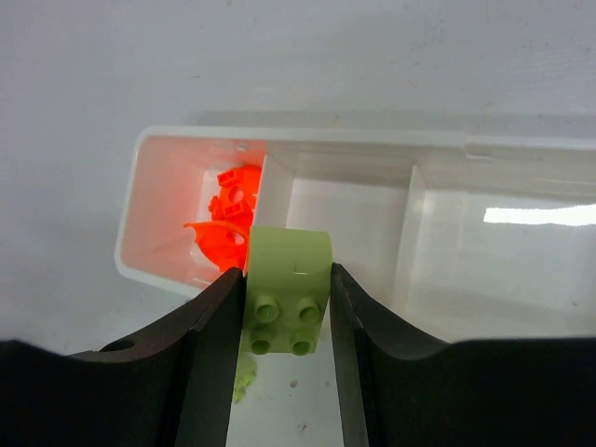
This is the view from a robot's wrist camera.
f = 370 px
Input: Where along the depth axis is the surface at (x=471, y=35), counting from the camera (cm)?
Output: 21.0 centimetres.
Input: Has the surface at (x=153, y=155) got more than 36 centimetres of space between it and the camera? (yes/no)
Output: No.
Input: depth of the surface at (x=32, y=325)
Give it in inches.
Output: 15.2 inches.
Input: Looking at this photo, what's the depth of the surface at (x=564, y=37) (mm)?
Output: 189 millimetres.
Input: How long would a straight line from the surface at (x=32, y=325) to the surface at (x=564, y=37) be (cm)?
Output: 50.7 centimetres.
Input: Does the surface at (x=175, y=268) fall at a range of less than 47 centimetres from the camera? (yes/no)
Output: Yes.
